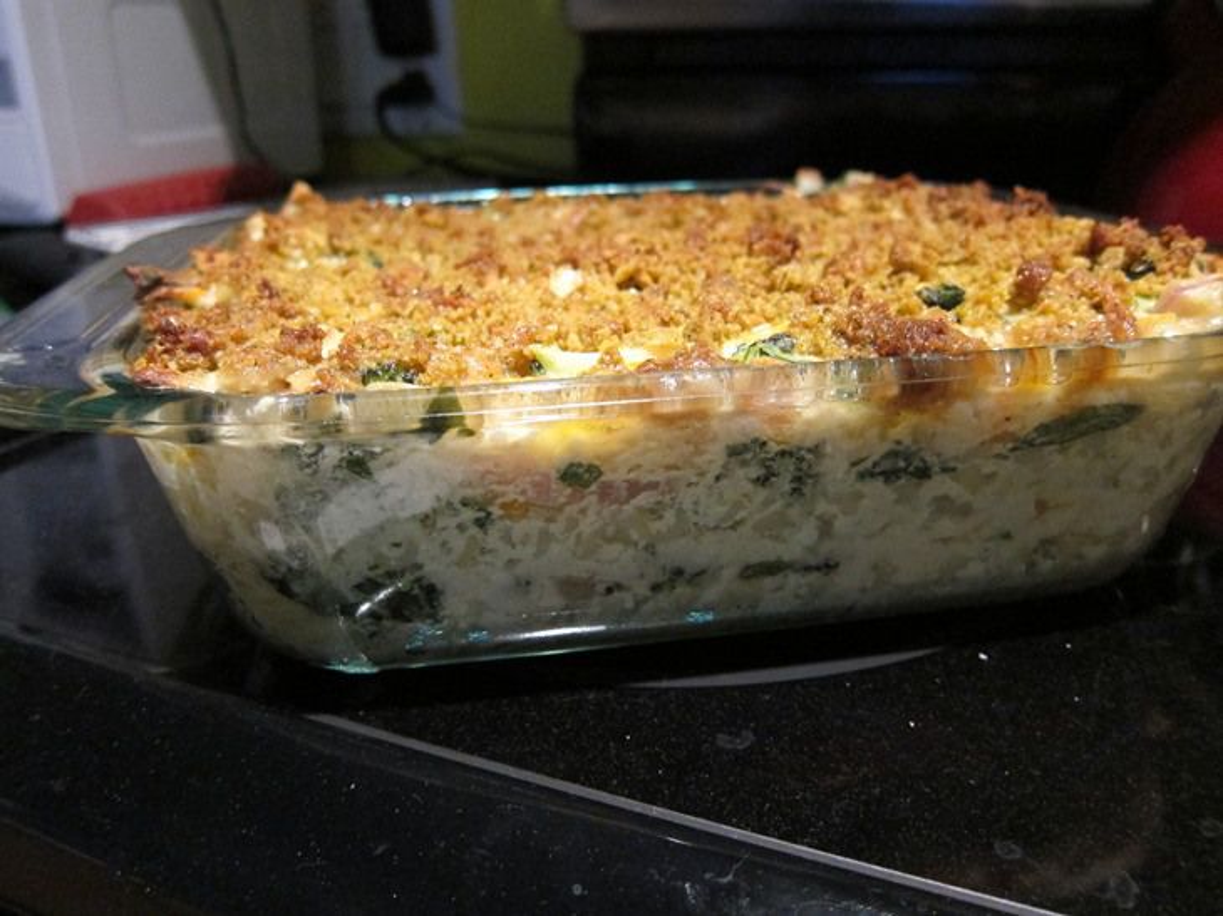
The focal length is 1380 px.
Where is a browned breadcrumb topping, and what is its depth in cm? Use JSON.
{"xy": [640, 287], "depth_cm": 27.4}
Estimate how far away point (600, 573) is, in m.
0.237
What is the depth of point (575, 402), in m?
0.221
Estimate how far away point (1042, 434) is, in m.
0.238
